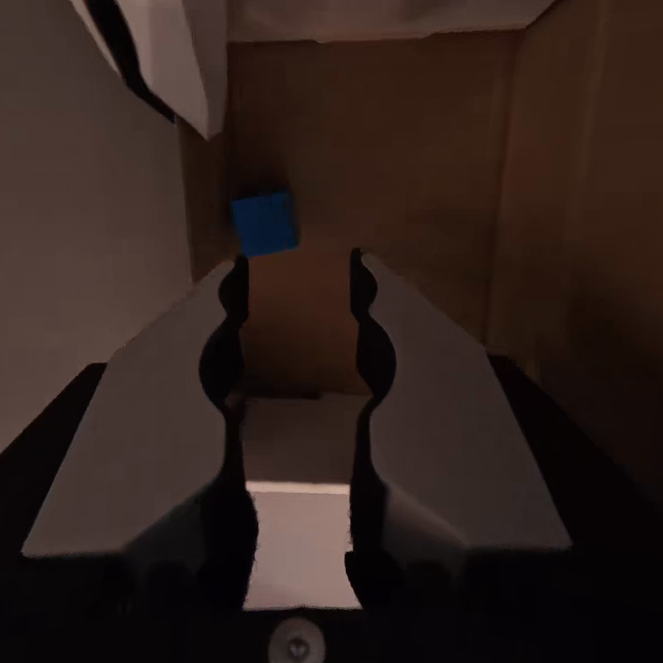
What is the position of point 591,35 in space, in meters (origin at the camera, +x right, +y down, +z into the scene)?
(0.063, -0.072, 0.121)

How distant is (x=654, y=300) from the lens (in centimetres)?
10.3

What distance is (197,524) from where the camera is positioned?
7.0 cm

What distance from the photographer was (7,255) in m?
0.19

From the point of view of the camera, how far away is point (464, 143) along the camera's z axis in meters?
0.17

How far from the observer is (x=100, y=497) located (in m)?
0.07

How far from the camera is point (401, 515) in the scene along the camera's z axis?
0.233 feet

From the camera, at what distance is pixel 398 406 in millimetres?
86

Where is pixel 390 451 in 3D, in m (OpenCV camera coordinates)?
(0.009, 0.018, 0.078)

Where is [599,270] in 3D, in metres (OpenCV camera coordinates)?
(0.063, -0.015, 0.121)

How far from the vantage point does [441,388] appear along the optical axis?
0.09 metres

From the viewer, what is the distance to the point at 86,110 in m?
0.17
